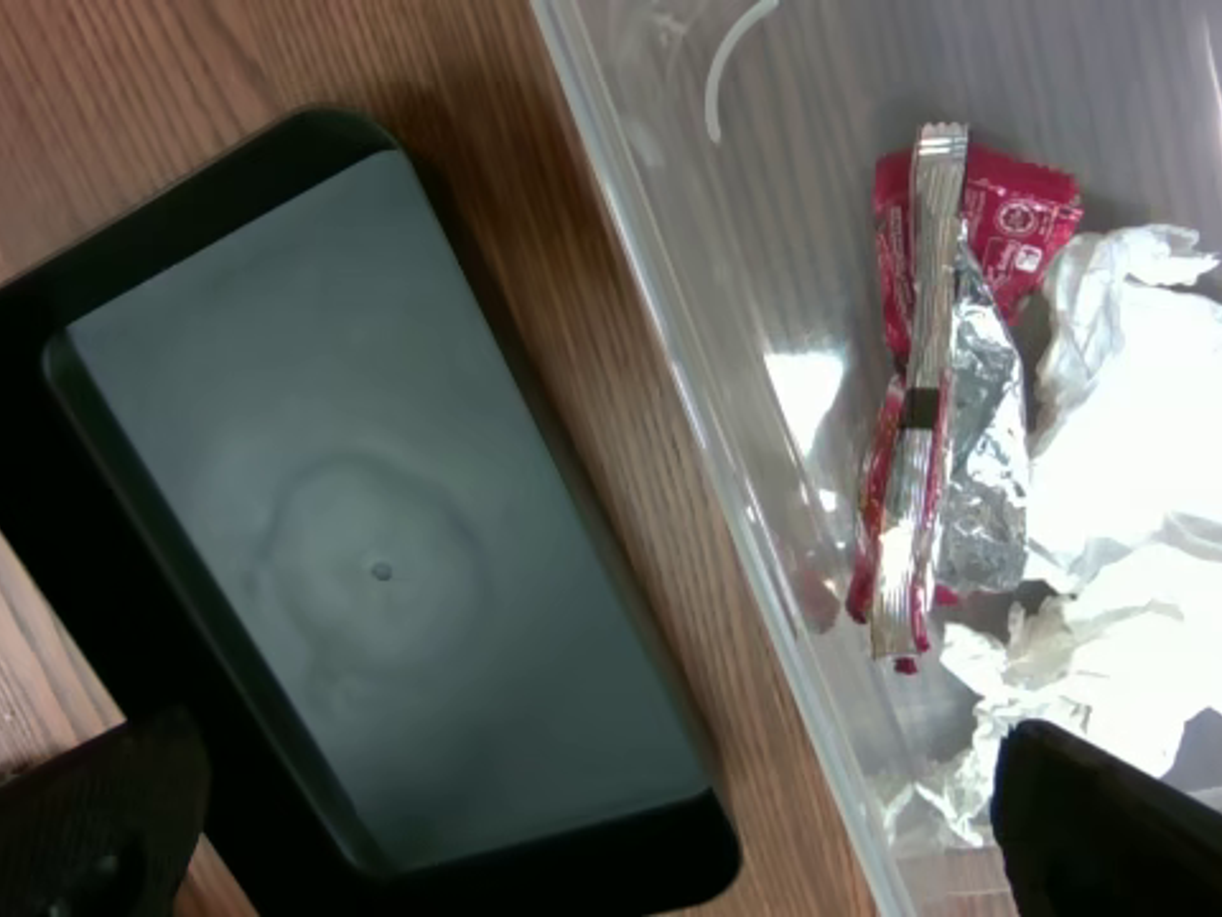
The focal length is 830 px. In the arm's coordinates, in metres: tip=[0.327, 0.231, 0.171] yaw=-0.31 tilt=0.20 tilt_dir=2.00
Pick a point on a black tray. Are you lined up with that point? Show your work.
Black tray: at (82, 513)
Spot straight below the gripper: (677, 399)
Error right in the picture ≈ -0.210 m
Error up in the picture ≈ -0.048 m
Picture right, in the arm's axes = (cos(yaw), sin(yaw)) = (cos(-0.31), sin(-0.31)) = (0.952, -0.305)
Picture up, in the arm's axes = (-sin(yaw), cos(yaw)) = (0.305, 0.952)
Move = error right × picture right + error up × picture up = -0.210 × (0.952, -0.305) + (-0.048) × (0.305, 0.952) = (-0.215, 0.018) m
New position = tip + move = (0.327, 0.231) + (-0.215, 0.018) = (0.112, 0.249) m
Distance to move = √((-0.215)² + 0.018²) = 0.216 m
Lined up (within 0.02 m)? 0.216 ≥ 0.02, so no
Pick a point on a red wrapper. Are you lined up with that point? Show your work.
Red wrapper: at (1022, 199)
Spot straight below the gripper: (677, 399)
Error right in the picture ≈ 0.081 m
Error up in the picture ≈ 0.062 m
Picture right, in the arm's axes = (cos(yaw), sin(yaw)) = (cos(-0.31), sin(-0.31)) = (0.952, -0.305)
Picture up, in the arm's axes = (-sin(yaw), cos(yaw)) = (0.305, 0.952)
Move = error right × picture right + error up × picture up = 0.081 × (0.952, -0.305) + 0.062 × (0.305, 0.952) = (0.096, 0.034) m
New position = tip + move = (0.327, 0.231) + (0.096, 0.034) = (0.423, 0.265) m
Distance to move = √(0.096² + 0.034²) = 0.102 m
Lined up (within 0.02 m)? 0.102 ≥ 0.02, so no
